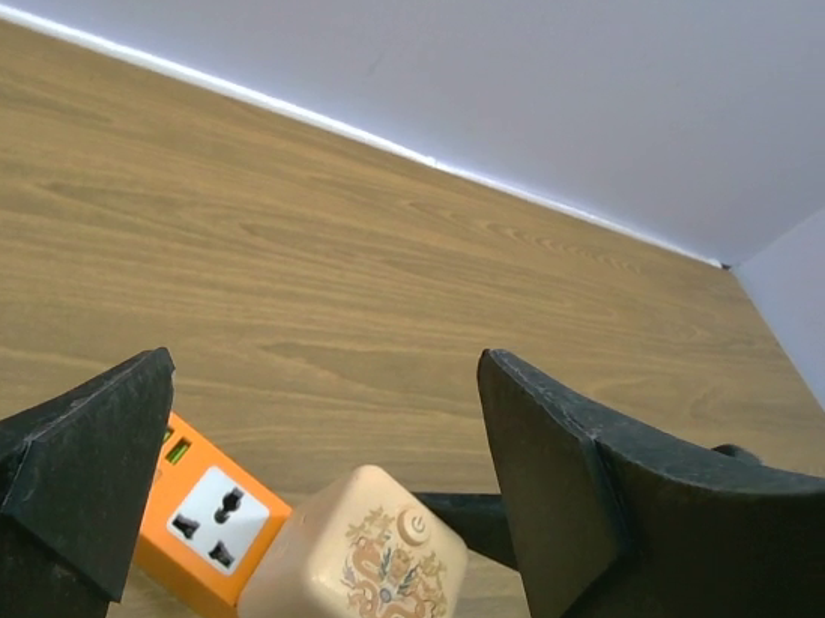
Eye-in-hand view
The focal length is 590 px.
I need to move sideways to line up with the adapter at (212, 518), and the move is 2.0in to the left.
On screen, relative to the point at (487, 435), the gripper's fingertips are higher.
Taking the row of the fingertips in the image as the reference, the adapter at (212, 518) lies below it.
